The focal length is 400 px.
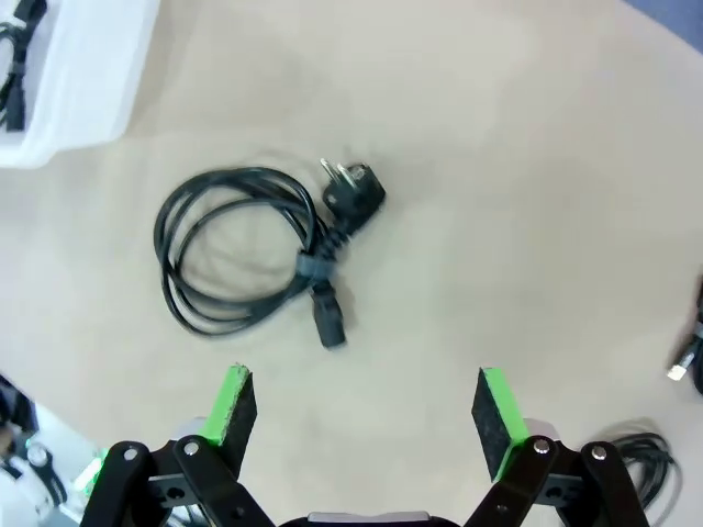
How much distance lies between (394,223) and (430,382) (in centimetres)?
12.6

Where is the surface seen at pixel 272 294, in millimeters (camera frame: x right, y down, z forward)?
(-57, 16, 280)

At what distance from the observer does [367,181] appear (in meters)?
0.241

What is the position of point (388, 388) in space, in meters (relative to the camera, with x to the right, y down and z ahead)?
(0.028, 0.091, 0.304)

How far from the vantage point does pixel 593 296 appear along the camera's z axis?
0.261 metres

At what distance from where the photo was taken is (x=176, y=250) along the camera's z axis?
0.998 feet

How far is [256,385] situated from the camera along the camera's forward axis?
32.2 centimetres

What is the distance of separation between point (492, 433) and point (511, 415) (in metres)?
0.011

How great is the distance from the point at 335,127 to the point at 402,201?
2.72 inches

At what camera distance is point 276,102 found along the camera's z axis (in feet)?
0.864

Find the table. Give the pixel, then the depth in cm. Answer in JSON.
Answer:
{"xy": [527, 165], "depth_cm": 24.7}

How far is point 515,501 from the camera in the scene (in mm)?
78

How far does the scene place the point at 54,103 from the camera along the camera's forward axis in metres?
0.177

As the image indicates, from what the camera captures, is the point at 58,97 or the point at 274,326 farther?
the point at 274,326

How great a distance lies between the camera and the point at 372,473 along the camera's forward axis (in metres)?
0.328

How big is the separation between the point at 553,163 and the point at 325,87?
0.547 ft

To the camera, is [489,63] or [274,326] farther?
[274,326]
